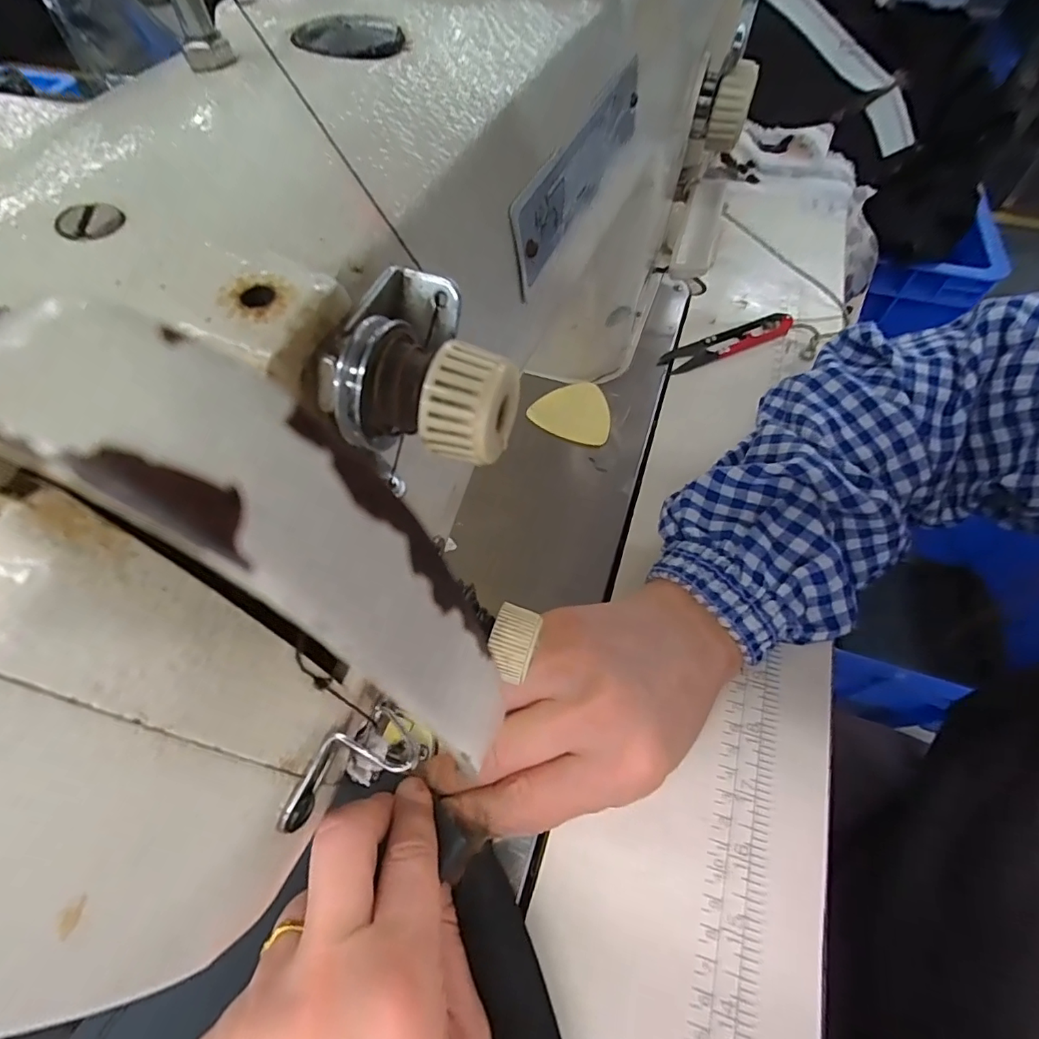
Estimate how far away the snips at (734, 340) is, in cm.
38.6
